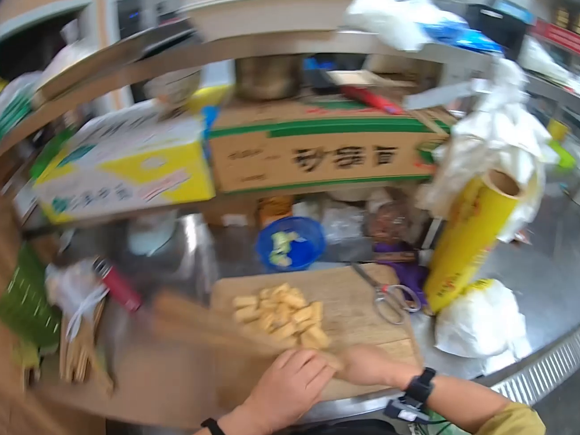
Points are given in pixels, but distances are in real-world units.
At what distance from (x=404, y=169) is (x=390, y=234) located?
0.264 meters

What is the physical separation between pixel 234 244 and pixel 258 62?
56.9 cm

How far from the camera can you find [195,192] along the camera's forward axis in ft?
1.664

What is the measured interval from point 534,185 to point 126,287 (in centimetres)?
106.7

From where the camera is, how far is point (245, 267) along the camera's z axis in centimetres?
87.3

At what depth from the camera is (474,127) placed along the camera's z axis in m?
0.400

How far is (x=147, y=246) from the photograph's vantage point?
778 millimetres

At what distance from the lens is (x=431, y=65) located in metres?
0.624

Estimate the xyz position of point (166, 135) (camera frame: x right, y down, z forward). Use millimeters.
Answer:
(-240, -154, 467)

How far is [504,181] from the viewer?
0.338 meters

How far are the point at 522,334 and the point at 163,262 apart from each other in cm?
101.9

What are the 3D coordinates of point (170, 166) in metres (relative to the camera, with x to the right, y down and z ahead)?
(-0.221, -0.093, 0.457)

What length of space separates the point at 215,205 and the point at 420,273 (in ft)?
2.124

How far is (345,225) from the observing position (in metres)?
0.804

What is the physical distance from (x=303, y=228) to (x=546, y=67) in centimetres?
78.8

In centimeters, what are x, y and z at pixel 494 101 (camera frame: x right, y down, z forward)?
(35.5, -22.4, 36.2)

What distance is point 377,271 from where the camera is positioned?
68.0cm

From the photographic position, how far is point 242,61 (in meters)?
0.524
